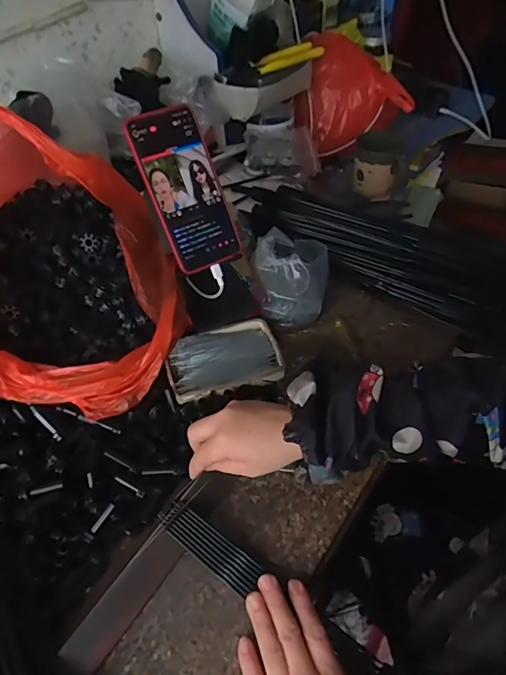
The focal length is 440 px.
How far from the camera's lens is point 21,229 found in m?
0.489

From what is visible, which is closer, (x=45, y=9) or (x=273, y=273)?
(x=273, y=273)

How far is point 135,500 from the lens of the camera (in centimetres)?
42.1

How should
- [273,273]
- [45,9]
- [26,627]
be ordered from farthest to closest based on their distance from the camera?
[45,9] → [273,273] → [26,627]

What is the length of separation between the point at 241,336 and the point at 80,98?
0.381m

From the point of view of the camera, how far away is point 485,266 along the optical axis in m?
0.550

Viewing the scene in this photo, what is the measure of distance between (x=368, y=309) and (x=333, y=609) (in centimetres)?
77.1

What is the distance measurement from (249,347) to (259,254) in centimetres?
12.3

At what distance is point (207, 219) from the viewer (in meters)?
0.491

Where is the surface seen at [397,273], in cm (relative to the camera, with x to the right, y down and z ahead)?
(19.2, -8.4, 57.7)

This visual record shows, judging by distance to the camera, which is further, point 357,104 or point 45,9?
point 357,104

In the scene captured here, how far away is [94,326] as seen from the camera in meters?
0.478

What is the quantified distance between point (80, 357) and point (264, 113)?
56.8 centimetres

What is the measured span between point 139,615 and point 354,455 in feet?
0.755

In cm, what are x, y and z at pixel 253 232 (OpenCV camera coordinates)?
(0.1, -14.9, 63.4)

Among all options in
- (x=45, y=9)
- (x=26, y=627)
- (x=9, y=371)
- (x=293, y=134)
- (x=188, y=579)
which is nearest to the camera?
(x=26, y=627)

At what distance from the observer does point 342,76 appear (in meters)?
0.845

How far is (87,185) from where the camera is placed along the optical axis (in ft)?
1.470

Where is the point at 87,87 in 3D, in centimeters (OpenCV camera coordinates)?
(-21.7, -33.0, 60.0)

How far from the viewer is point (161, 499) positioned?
41.9 cm

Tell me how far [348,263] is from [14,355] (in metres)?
0.417

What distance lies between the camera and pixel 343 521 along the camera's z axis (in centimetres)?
41.0

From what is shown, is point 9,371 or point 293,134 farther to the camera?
point 293,134
